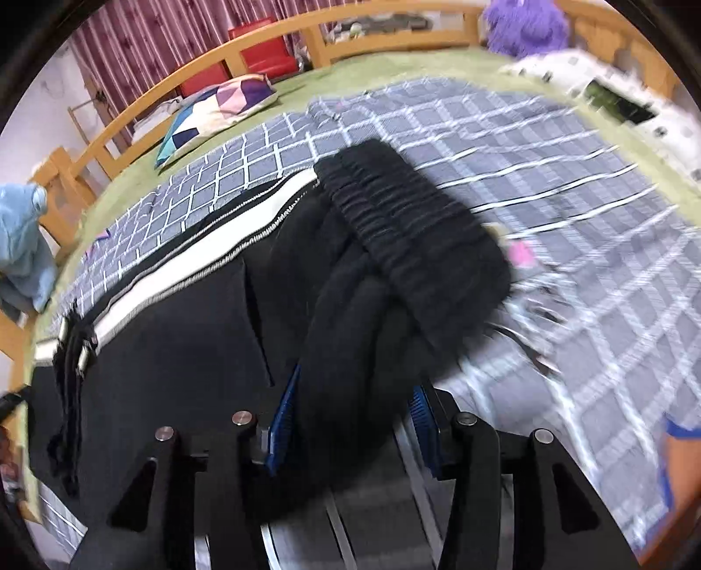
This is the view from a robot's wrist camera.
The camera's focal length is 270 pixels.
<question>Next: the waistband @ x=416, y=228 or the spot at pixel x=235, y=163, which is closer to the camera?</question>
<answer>The waistband @ x=416, y=228.</answer>
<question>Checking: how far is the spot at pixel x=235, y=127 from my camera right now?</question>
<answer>~19 in.</answer>
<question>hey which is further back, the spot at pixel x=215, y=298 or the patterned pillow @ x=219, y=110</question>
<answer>The patterned pillow @ x=219, y=110.</answer>
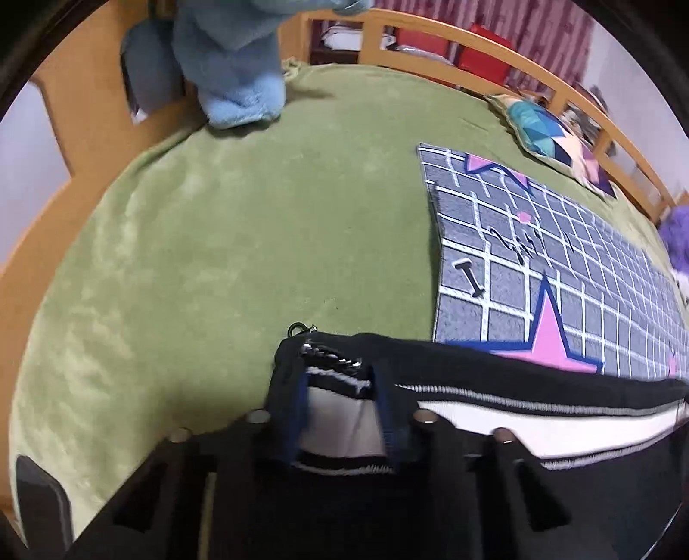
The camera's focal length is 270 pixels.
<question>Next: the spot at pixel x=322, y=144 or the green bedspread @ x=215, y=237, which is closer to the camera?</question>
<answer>The green bedspread @ x=215, y=237.</answer>
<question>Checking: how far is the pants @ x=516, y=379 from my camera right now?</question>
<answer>~5 in.</answer>
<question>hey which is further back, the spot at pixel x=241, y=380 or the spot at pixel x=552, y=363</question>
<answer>The spot at pixel x=552, y=363.</answer>
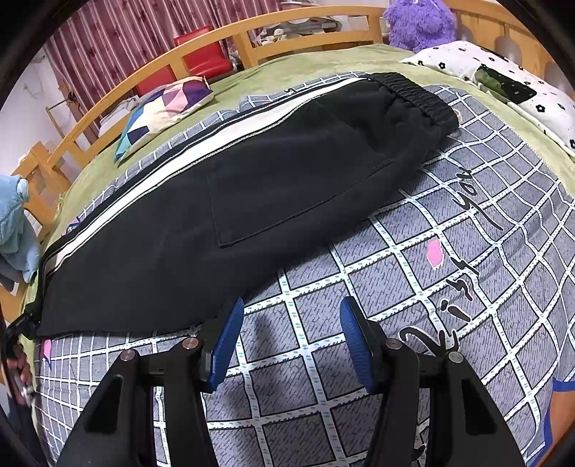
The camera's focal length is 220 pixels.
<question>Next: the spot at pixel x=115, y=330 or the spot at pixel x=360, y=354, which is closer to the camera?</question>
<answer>The spot at pixel x=360, y=354.</answer>
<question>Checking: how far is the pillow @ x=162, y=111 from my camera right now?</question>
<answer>~19 in.</answer>
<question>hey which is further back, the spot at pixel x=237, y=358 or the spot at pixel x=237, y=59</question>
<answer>The spot at pixel x=237, y=59.</answer>
